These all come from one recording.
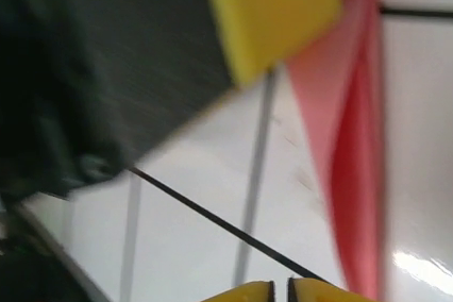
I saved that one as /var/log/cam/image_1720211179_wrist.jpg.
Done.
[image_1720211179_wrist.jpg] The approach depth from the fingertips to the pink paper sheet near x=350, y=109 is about 7 centimeters.
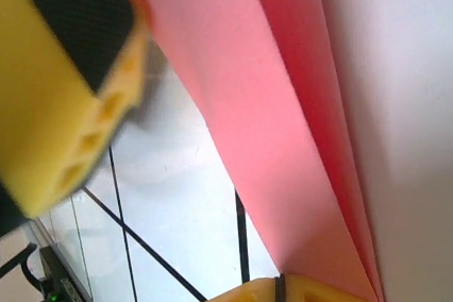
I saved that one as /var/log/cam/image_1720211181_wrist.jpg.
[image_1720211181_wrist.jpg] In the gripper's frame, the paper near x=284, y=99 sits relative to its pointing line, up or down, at 5 centimeters up.
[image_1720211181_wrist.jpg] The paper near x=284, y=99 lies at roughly 8 centimeters from the camera.
